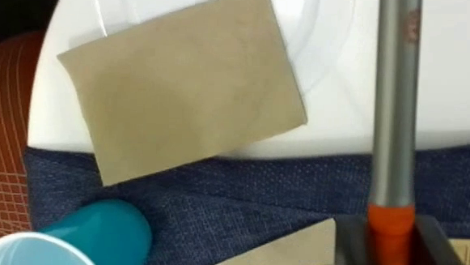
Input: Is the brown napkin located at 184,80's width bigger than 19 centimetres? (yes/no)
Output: No.
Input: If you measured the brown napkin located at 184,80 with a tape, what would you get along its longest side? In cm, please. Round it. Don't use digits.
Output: Sixteen centimetres.
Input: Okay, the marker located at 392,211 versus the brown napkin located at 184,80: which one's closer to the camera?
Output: The marker.
